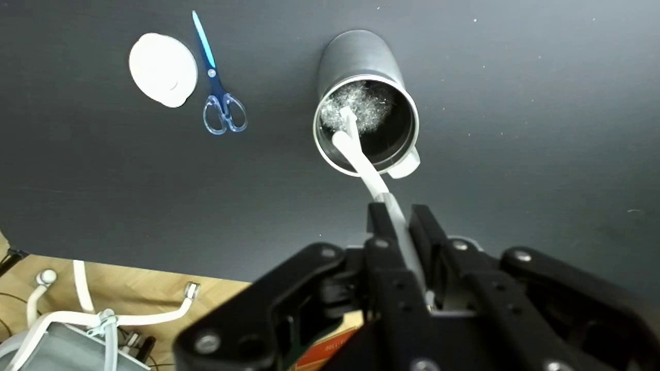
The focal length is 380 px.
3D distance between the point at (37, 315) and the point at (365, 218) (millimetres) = 1874
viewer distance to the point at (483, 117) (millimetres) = 529
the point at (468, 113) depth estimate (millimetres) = 526
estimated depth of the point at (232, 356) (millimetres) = 82
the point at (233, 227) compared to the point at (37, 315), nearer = point at (233, 227)
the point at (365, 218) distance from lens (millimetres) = 617
